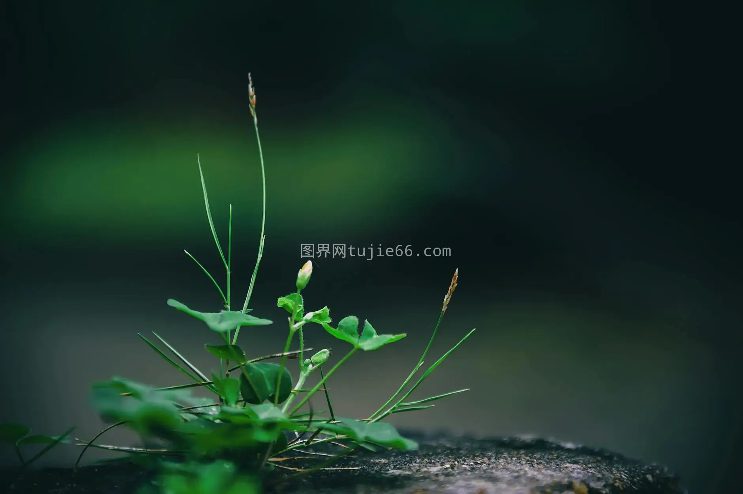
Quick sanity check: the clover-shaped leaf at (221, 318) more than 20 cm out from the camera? No.
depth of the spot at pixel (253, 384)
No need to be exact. 13 cm.
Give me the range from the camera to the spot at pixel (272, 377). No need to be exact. 13 cm.
